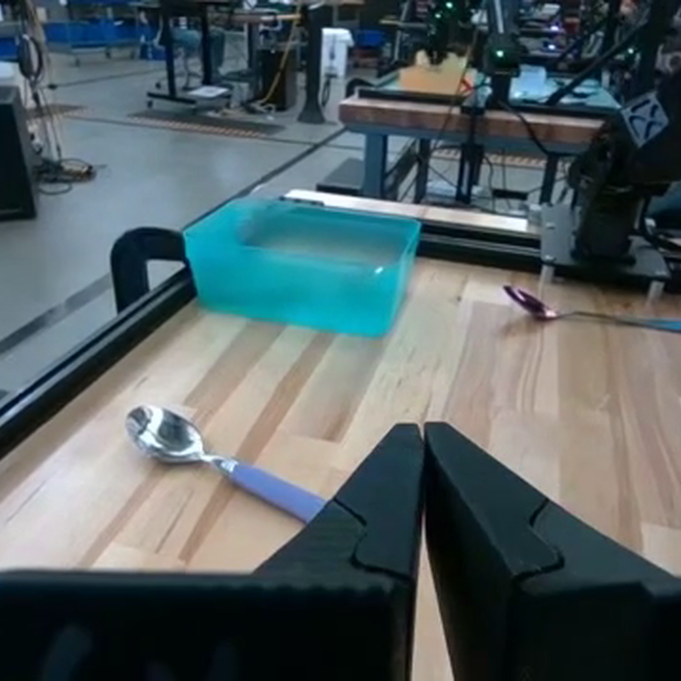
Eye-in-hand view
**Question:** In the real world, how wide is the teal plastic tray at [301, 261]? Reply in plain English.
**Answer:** Around 18.8 cm, I'd say.

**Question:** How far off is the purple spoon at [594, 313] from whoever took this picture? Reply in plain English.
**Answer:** About 57.3 cm.

